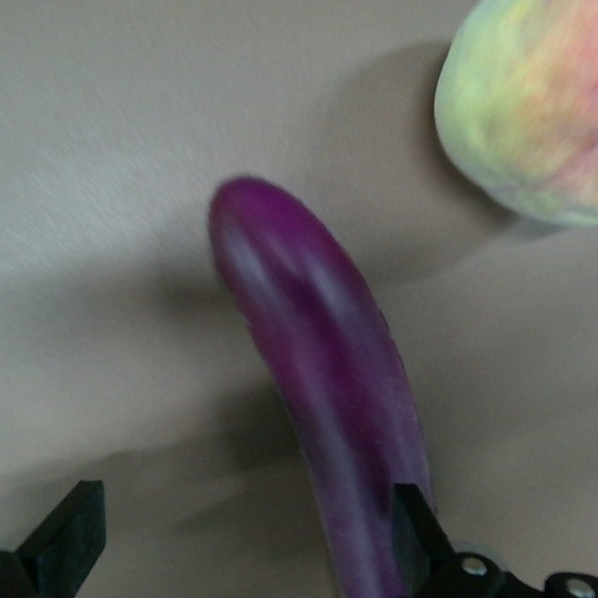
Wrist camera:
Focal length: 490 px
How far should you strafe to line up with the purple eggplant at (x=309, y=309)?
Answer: right by 19 millimetres
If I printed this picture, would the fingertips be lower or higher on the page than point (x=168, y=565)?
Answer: higher
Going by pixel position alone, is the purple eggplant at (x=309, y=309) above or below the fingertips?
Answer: above
